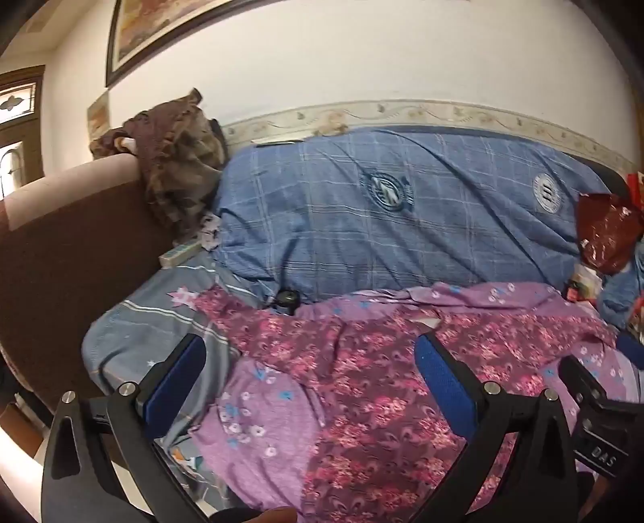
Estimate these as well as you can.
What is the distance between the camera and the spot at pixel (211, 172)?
about 70 centimeters

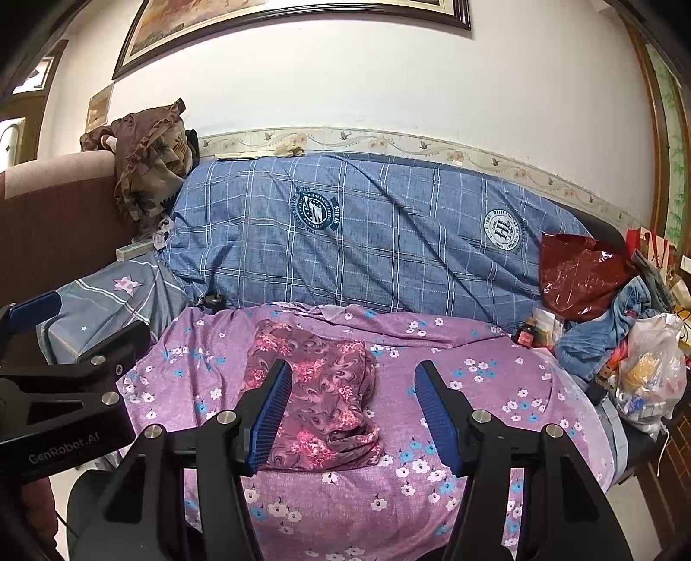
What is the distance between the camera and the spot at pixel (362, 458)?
about 31 centimeters

